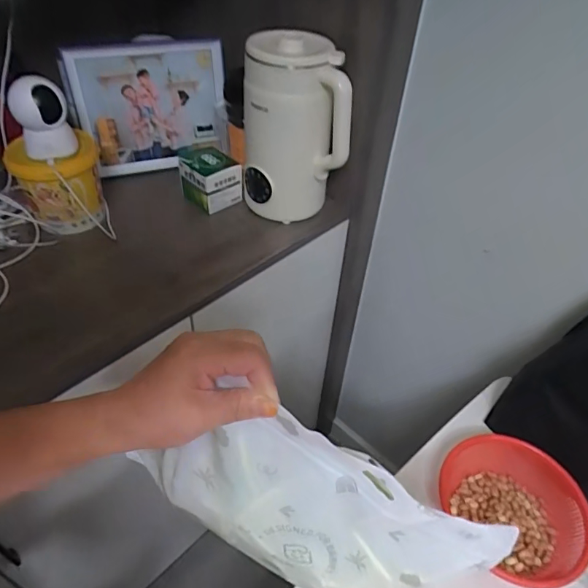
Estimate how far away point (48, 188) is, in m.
0.698
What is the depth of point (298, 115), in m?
0.716
